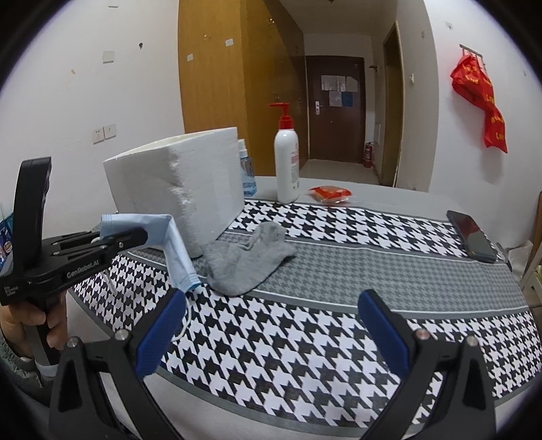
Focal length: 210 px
(1) Work out how far the bench at (339, 271) is from the camera's viewpoint. [inches]
Solution: 9.7
(2) which one closer to camera, pixel (107, 210) or the grey sock at (244, 261)?
Solution: grey sock at (244, 261)
(3) Please tell me whether pixel (318, 378) or pixel (154, 136) is farther from the camera.
Solution: pixel (154, 136)
